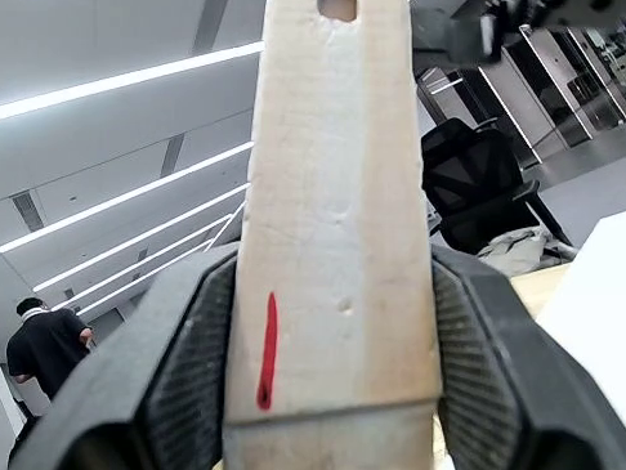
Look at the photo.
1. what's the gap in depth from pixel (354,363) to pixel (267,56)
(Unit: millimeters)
about 26mm
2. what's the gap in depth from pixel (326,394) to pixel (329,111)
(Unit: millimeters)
about 22mm
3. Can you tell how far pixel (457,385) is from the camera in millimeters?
about 65mm
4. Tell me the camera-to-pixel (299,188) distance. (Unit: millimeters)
about 83mm
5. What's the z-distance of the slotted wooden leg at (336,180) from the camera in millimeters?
about 84mm
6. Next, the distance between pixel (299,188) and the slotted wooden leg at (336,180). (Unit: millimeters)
about 8mm
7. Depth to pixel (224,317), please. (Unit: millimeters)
about 73mm
